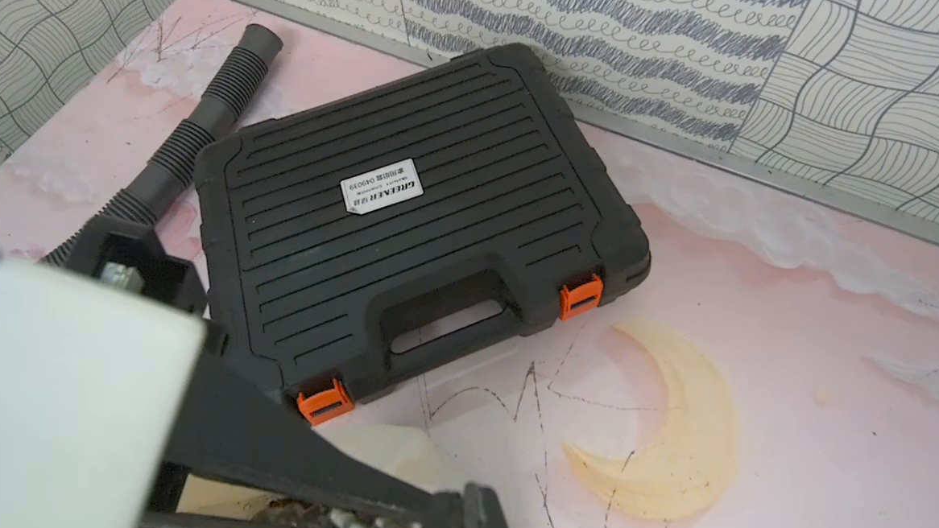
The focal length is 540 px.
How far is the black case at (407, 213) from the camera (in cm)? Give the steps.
Real size ≈ 26.6 cm
Opposite edges: (366, 92), (456, 357)
Size in the image = √((456 - 366)² + (357 - 92)²) = 280 px
Distance = focal length · real size / size in the image = 540 · 26.6 / 280 = 51.3 cm
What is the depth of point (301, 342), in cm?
42.4
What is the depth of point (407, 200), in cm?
48.9
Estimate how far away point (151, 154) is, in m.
0.64
